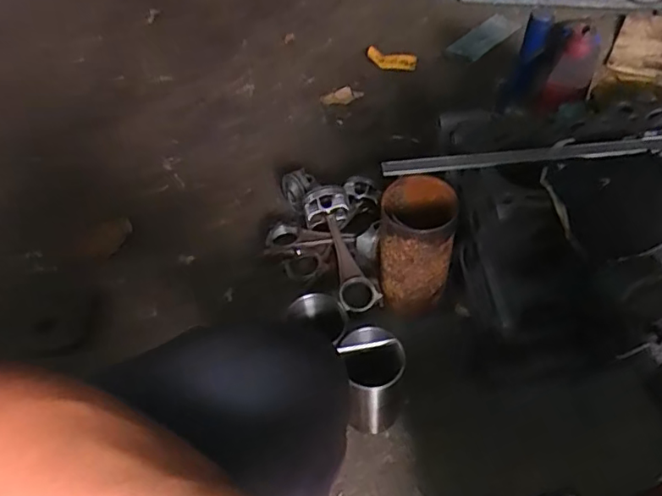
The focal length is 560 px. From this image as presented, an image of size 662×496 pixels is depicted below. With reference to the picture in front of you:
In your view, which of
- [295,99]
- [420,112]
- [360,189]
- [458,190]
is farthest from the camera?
[295,99]

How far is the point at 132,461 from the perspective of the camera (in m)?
0.257

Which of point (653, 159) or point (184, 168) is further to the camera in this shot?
point (184, 168)

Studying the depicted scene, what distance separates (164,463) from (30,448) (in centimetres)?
6.0

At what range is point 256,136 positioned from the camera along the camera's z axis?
1.071m

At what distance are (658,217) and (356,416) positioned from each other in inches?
16.62

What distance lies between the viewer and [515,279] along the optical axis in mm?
653

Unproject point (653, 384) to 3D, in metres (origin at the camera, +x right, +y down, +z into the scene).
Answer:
(0.406, 0.172, 0.698)

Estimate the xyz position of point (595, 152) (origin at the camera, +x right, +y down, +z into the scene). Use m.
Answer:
(0.285, -0.103, 0.600)

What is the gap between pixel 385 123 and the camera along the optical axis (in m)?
1.081

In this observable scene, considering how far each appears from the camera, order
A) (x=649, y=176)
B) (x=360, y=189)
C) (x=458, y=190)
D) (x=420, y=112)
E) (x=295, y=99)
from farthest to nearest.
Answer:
(x=295, y=99), (x=420, y=112), (x=360, y=189), (x=458, y=190), (x=649, y=176)

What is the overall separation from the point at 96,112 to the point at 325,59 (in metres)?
0.495

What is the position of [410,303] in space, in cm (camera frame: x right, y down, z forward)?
(11.2, 7.9, 79.4)

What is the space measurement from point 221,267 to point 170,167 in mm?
276

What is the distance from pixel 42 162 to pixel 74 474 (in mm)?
1006

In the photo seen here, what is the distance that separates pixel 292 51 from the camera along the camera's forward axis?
1.279 metres

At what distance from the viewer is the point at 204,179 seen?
3.384 ft

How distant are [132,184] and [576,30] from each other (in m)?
0.795

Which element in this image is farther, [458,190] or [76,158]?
[76,158]

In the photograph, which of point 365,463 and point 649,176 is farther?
point 365,463

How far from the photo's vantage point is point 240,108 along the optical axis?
3.690 feet

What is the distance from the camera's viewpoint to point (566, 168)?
23.68 inches

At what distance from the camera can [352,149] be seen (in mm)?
1041
